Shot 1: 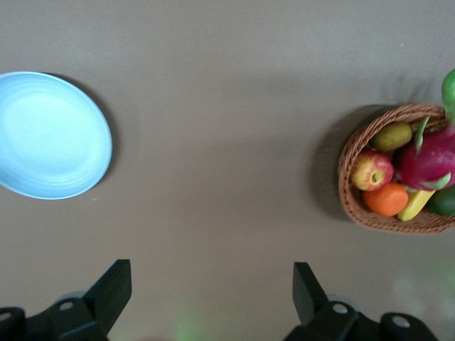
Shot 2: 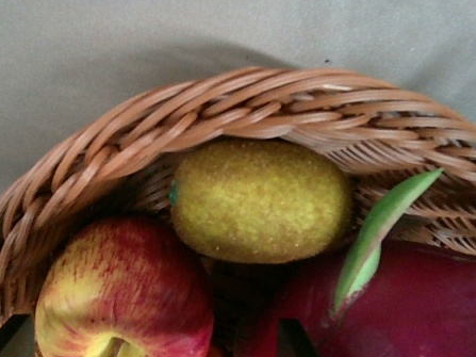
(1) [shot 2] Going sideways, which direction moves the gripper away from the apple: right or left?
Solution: right
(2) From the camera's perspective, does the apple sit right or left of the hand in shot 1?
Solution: right
